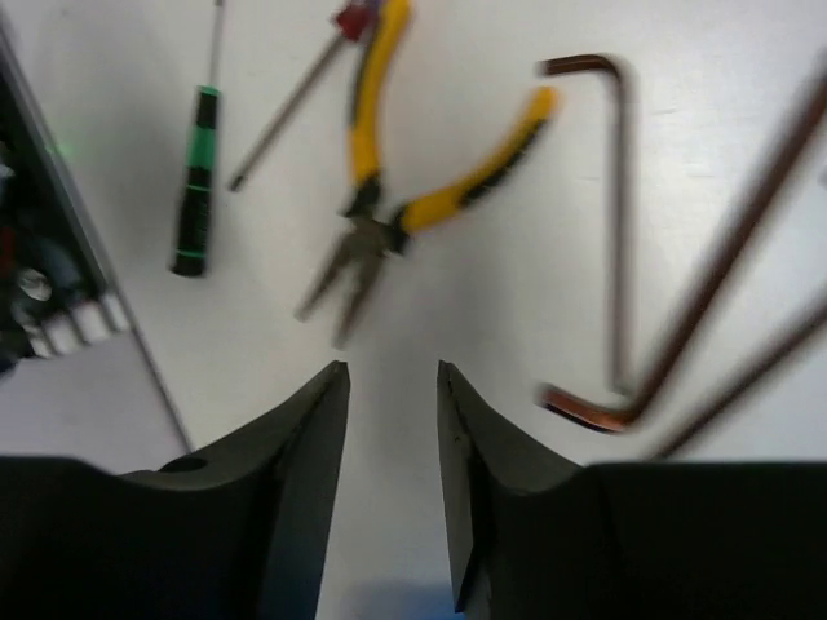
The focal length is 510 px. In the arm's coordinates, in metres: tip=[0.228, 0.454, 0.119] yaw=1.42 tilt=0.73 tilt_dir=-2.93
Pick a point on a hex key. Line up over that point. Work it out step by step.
Hex key: pixel (601, 419)
Where the gripper would land: (465, 309)
Offset right in the picture ≈ 0.066 m
Offset up in the picture ≈ -0.047 m
Picture right, in the arm's axes = (cos(yaw), sin(yaw)) = (cos(1.42), sin(1.42)) = (0.150, 0.989)
Picture up, in the arm's axes = (-sin(yaw), cos(yaw)) = (-0.989, 0.150)
Move = offset right × picture right + offset up × picture up = 0.066 × (0.150, 0.989) + (-0.047) × (-0.989, 0.150) = (0.056, 0.058) m
Goal = tip + move = (0.228, 0.454) + (0.056, 0.058) = (0.284, 0.512) m
Length of the move = √(0.056² + 0.058²) = 0.081 m
Lined up to begin with (within 0.02 m)? 0.081 ≥ 0.02, so no
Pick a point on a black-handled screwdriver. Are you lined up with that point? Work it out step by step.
Black-handled screwdriver: pixel (197, 203)
Where the gripper would land: (465, 309)
Offset right in the picture ≈ -0.142 m
Offset up in the picture ≈ 0.049 m
Picture right, in the arm's axes = (cos(yaw), sin(yaw)) = (cos(1.42), sin(1.42)) = (0.150, 0.989)
Picture up, in the arm's axes = (-sin(yaw), cos(yaw)) = (-0.989, 0.150)
Move = offset right × picture right + offset up × picture up = -0.142 × (0.150, 0.989) + 0.049 × (-0.989, 0.150) = (-0.070, -0.133) m
Goal = tip + move = (0.228, 0.454) + (-0.070, -0.133) = (0.158, 0.321) m
Length of the move = √((-0.070)² + (-0.133)²) = 0.150 m
Lined up (within 0.02 m)? 0.150 ≥ 0.02, so no
